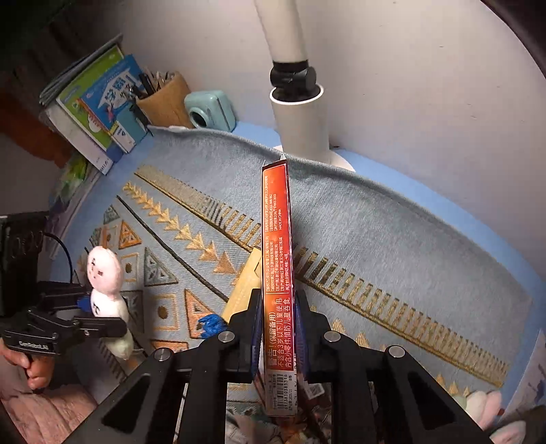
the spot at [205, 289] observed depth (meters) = 0.21
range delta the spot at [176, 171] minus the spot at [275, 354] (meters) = 0.20
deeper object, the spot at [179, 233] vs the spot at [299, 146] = spot at [179, 233]
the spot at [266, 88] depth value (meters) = 0.21
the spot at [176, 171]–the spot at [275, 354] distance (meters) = 0.30
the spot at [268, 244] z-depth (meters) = 0.12
